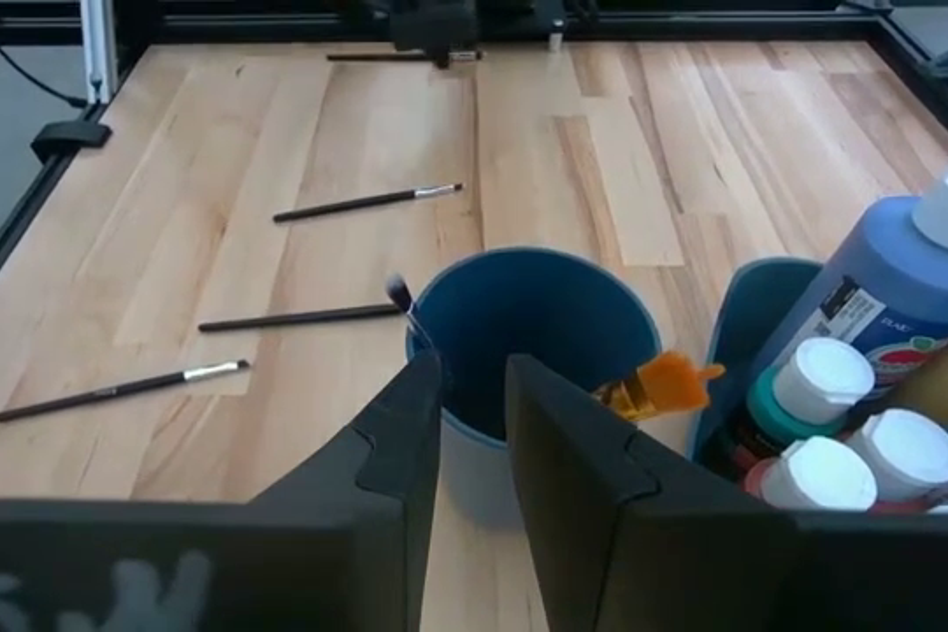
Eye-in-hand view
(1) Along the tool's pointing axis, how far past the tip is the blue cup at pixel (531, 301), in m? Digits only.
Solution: 0.121
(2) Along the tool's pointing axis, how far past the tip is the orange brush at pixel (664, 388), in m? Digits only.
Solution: 0.026
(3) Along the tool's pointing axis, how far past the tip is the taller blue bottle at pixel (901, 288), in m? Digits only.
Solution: 0.089
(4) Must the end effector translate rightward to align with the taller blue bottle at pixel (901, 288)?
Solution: Yes.
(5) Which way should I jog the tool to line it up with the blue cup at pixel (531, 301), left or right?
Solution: right
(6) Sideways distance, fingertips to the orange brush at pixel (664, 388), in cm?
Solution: 4.6 to the right
